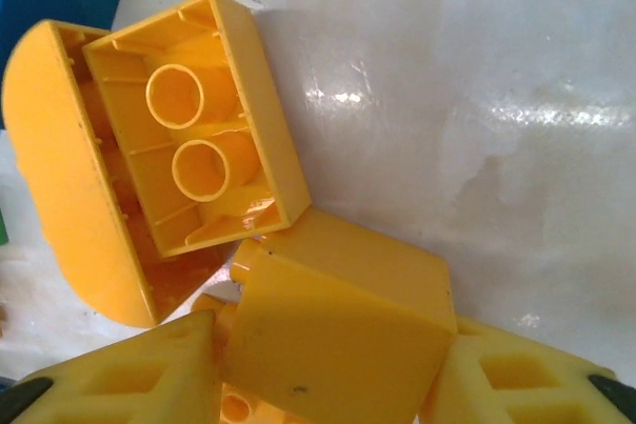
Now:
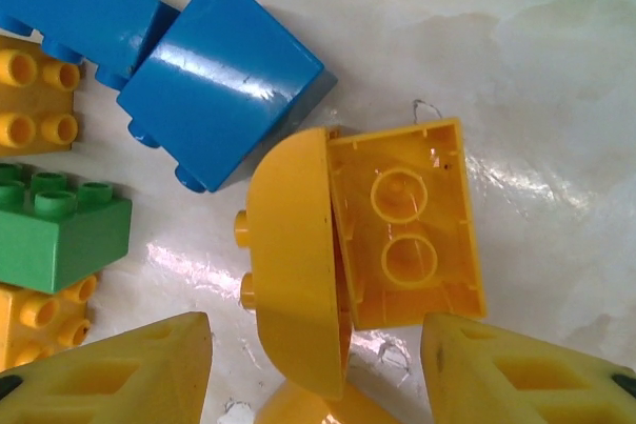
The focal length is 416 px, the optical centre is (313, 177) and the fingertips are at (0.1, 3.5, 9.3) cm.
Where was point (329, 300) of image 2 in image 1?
[111, 219]
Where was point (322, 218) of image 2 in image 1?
[77, 126]
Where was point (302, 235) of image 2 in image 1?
[64, 148]
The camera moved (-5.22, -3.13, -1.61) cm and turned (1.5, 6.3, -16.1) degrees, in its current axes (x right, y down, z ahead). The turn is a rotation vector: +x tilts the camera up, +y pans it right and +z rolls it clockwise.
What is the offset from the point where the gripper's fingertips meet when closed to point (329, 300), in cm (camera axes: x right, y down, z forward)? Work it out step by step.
In image 1: (111, 219)
Lens distortion: small
Corrected for the turn = (111, 219) rotated by (-1.5, -6.3, 16.1) degrees = (46, 165)
Shift in x = 46 - 329 = -283 px
Pixels from centre = 46 - 313 = -267 px
Depth = (focal length × move right - pixels from centre × move ahead) / shift = (416 × (-5.22) - (-267) × (-1.61)) / (-283) = (-2171.52 - 429.87) / (-283) = -2601.39 / (-283) = 9.2 cm
Right of the camera = (x - centre x) × depth / focal length = (329 - 313) × 9.2 / 416 = 0.4 cm
Down from the camera = (y - centre y) × depth / focal length = (300 - 177) × 9.2 / 416 = 2.7 cm
From the fingertips = (right, down, depth) - fingertips = (0.4, 2.7, 9.2) - (0.1, 3.5, 9.3) = (0.3, -0.8, -0.1) cm
Between the fingers? yes
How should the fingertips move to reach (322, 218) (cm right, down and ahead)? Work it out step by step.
In image 1: (77, 126)
Lens distortion: small
Corrected for the turn = (77, 126) rotated by (-1.5, -6.3, 16.1) degrees = (38, 60)
Shift in x = 38 - 322 = -284 px
Pixels from centre = 38 - 313 = -275 px
Depth = (focal length × move right - pixels from centre × move ahead) / shift = (416 × (-5.22) - (-275) × (-1.61)) / (-284) = (-2171.52 - 442.75) / (-284) = -2614.27 / (-284) = 9.2 cm
Right of the camera = (x - centre x) × depth / focal length = (322 - 313) × 9.2 / 416 = 0.2 cm
Down from the camera = (y - centre y) × depth / focal length = (218 - 177) × 9.2 / 416 = 0.9 cm
From the fingertips = (right, down, depth) - fingertips = (0.2, 0.9, 9.2) - (0.1, 3.5, 9.3) = (0.1, -2.6, -0.1) cm
Between the fingers? no
